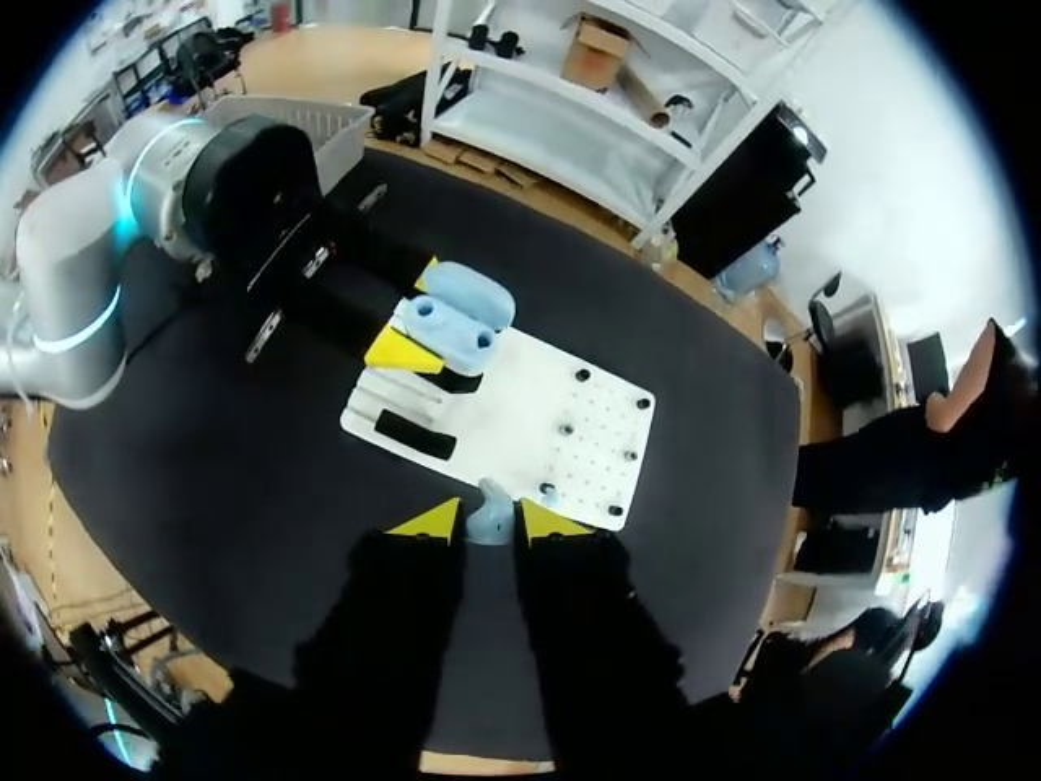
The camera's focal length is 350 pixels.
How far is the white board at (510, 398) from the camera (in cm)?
34.8
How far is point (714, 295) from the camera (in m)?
1.492
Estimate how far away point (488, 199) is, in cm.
40.0
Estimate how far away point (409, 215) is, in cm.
36.6
